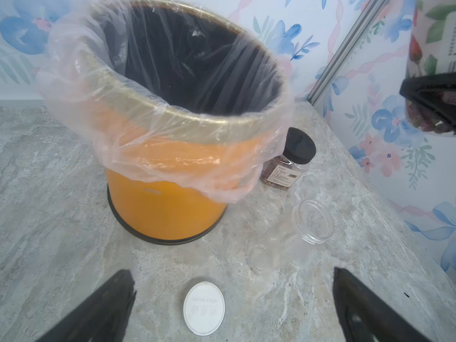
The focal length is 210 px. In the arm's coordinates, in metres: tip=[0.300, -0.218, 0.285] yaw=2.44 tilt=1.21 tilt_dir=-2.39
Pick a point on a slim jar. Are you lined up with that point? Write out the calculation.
Slim jar: at (310, 224)
Where the gripper would land if it went straight down: (173, 328)
Gap right in the picture ≈ 0.136 m
Gap up in the picture ≈ 0.090 m
Picture right, in the arm's axes = (cos(yaw), sin(yaw)) = (cos(2.44), sin(2.44)) = (-0.764, 0.645)
Picture up, in the arm's axes = (-sin(yaw), cos(yaw)) = (-0.645, -0.764)
Move = gap right × picture right + gap up × picture up = 0.136 × (-0.764, 0.645) + 0.090 × (-0.645, -0.764) = (-0.162, 0.019) m
Target = tip + move = (0.300, -0.218) + (-0.162, 0.019) = (0.138, -0.199) m
Distance to move = √((-0.162)² + 0.019²) = 0.163 m
Lined up (within 0.02 m)? 0.163 ≥ 0.02, so no
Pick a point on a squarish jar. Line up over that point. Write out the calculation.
Squarish jar: at (291, 160)
Where the gripper would land if it went straight down: (173, 328)
Gap right in the picture ≈ 0.178 m
Gap up in the picture ≈ 0.255 m
Picture right, in the arm's axes = (cos(yaw), sin(yaw)) = (cos(2.44), sin(2.44)) = (-0.764, 0.645)
Picture up, in the arm's axes = (-sin(yaw), cos(yaw)) = (-0.645, -0.764)
Move = gap right × picture right + gap up × picture up = 0.178 × (-0.764, 0.645) + 0.255 × (-0.645, -0.764) = (-0.300, -0.080) m
Target = tip + move = (0.300, -0.218) + (-0.300, -0.080) = (0.000, -0.298) m
Distance to move = √((-0.300)² + (-0.080)²) = 0.310 m
Lined up before moving (within 0.02 m)? 0.310 ≥ 0.02, so no
